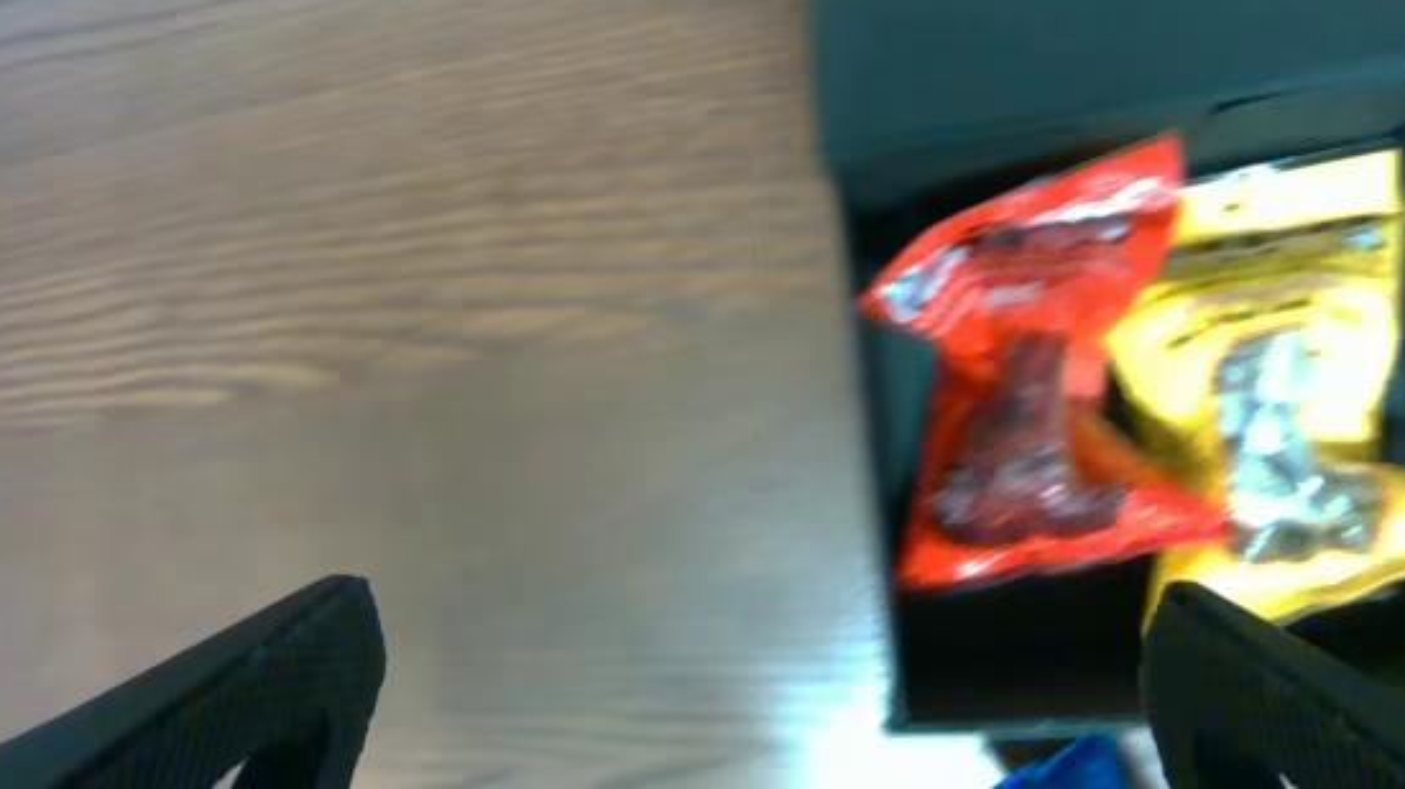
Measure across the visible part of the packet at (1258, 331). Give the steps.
Actual span ≈ 14.6 cm
Opposite edges: (1212, 182), (1343, 601)
Span in pixels = √((1343 - 1212)² + (601 - 182)²) = 439 px
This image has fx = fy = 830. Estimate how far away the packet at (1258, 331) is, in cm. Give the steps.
Distance from the camera = focal length · actual span / span in pixels = 830 · 14.6 / 439 = 27.6 cm
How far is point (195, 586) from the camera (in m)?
0.40
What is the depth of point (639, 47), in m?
0.37
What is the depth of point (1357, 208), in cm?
29.1
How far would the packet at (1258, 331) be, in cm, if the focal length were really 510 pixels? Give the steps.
Distance from the camera = focal length · actual span / span in pixels = 510 · 14.6 / 439 = 17.0 cm
